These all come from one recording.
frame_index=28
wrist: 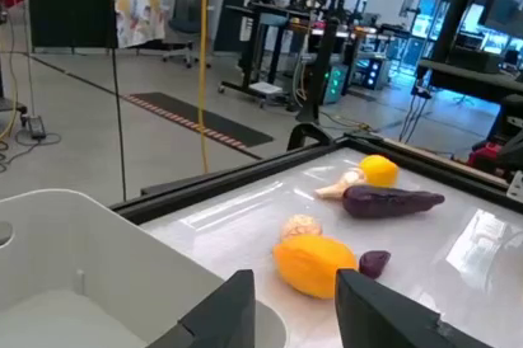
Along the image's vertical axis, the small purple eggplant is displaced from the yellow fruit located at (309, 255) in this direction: up.
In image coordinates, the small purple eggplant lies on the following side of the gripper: right.
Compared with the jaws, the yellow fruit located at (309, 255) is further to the right in the image.
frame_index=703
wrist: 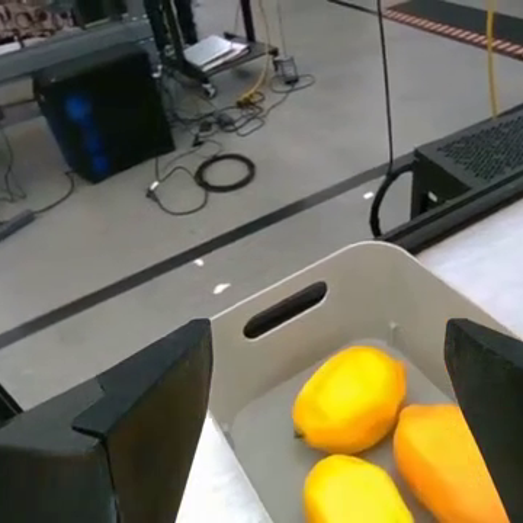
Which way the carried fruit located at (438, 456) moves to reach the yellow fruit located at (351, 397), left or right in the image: left.
